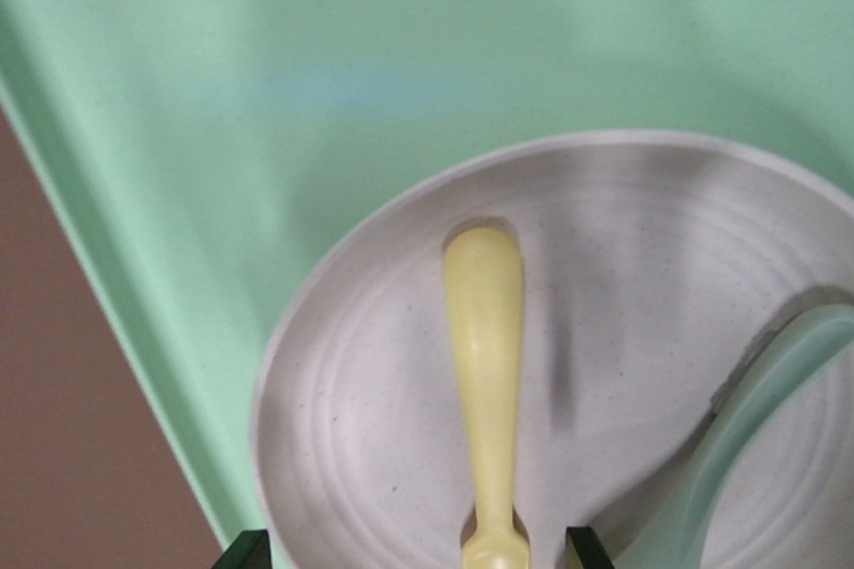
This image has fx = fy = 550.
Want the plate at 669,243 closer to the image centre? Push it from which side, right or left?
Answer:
right
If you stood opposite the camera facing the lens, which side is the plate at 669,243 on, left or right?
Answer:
left
